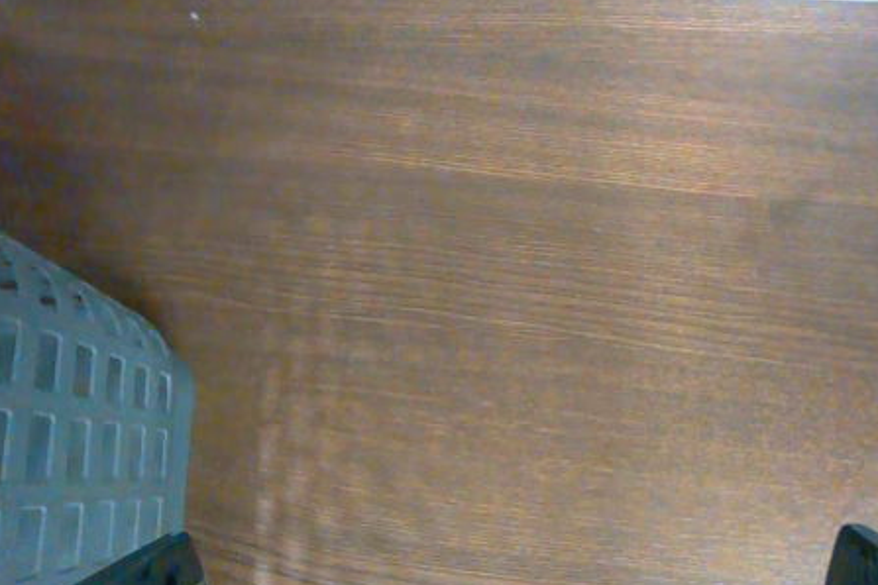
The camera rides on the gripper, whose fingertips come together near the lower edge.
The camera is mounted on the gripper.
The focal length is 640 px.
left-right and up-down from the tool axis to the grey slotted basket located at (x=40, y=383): Left 197 mm / down 58 mm.
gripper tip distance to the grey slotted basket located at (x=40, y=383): 256 mm.
